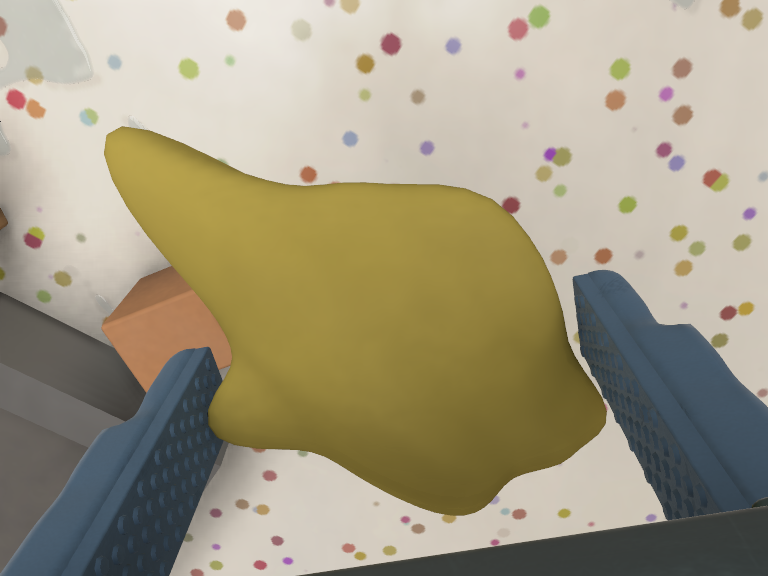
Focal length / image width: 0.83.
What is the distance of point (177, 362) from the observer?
14.6 cm

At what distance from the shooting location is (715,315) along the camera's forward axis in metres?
0.33

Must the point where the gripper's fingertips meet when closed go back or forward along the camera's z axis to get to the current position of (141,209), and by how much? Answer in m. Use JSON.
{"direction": "back", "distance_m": 0.026}

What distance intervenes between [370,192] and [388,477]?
0.06 metres

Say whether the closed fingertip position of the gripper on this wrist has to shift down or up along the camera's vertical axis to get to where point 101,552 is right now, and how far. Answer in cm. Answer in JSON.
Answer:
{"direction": "down", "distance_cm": 2.6}

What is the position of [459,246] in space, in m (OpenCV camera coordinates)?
(0.015, -0.008, 0.125)

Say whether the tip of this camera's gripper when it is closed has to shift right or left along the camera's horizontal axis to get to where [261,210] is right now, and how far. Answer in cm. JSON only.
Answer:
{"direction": "left", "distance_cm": 2.5}

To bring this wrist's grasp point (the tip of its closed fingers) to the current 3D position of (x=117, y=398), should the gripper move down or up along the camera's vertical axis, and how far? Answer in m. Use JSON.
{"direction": "down", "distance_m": 0.040}

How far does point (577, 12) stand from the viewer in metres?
0.27

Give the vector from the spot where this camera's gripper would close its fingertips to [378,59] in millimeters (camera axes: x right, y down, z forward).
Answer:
(-5, -112, 123)

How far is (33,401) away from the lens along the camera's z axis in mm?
303

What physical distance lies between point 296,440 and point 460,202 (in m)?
0.06

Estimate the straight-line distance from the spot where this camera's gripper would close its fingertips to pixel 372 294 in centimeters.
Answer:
3.0

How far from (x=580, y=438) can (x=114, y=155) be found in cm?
11.7

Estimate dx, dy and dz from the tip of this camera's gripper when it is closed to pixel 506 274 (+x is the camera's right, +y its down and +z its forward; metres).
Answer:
(0.022, -0.017, -0.023)

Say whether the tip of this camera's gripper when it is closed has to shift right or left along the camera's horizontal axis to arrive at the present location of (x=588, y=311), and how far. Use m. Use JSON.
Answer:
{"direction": "right", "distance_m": 0.040}

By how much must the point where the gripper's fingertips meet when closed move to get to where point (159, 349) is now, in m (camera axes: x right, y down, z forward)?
(-0.101, 0.013, 0.131)

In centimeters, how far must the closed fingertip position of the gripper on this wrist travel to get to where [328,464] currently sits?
24.3

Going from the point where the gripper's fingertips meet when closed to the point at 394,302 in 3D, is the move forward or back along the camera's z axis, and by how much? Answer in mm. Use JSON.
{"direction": "back", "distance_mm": 26}

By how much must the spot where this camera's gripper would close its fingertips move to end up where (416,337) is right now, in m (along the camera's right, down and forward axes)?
(0.004, -0.004, -0.022)
